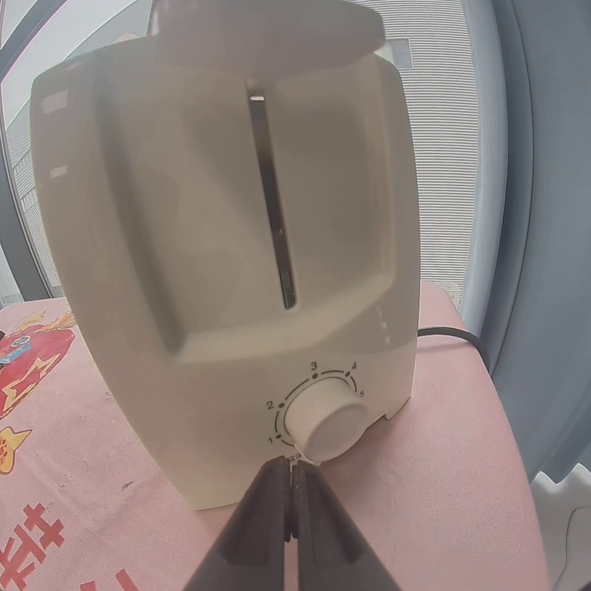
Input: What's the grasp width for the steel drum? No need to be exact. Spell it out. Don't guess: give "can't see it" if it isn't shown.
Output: can't see it
